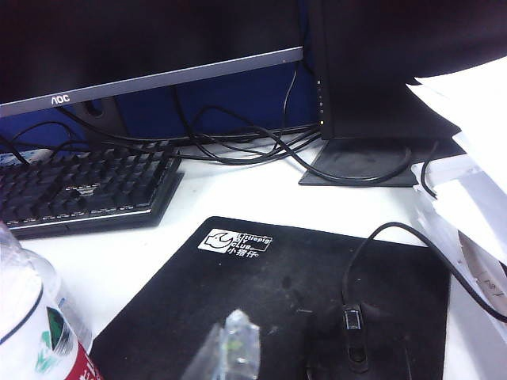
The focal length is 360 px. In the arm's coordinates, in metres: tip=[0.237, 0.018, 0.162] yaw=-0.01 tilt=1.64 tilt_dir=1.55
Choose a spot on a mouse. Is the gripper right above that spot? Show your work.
Mouse: pixel (357, 348)
Going straight down, the gripper lands: below the image
Error right in the image ≈ 0.045 m
Error up in the image ≈ 0.075 m
Image right, in the arm's axes = (cos(yaw), sin(yaw)) = (cos(-0.01), sin(-0.01)) = (1.000, -0.010)
Image up, in the arm's axes = (-sin(yaw), cos(yaw)) = (0.010, 1.000)
Move = error right * image right + error up * image up = 0.045 * (1.000, -0.010) + 0.075 * (0.010, 1.000) = (0.046, 0.075) m
Target = tip + move = (0.237, 0.018) + (0.046, 0.075) = (0.283, 0.093) m
Distance to move = sqrt(0.046^2 + 0.075^2) = 0.088 m
Lined up (within 0.02 m)? 0.088 >= 0.02, so no
